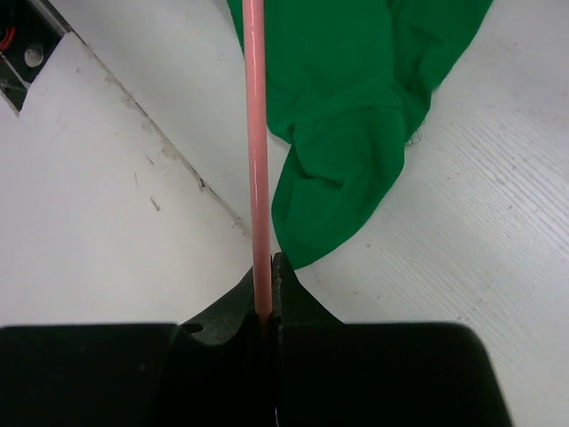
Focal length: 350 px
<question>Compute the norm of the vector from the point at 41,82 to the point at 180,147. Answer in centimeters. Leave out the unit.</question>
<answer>22.0</answer>
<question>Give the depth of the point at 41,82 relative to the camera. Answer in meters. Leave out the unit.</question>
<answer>0.421</answer>
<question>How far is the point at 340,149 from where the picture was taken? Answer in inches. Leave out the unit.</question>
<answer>10.1</answer>
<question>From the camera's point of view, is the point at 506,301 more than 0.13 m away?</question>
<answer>Yep</answer>
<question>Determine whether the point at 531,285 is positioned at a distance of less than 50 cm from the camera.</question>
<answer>Yep</answer>
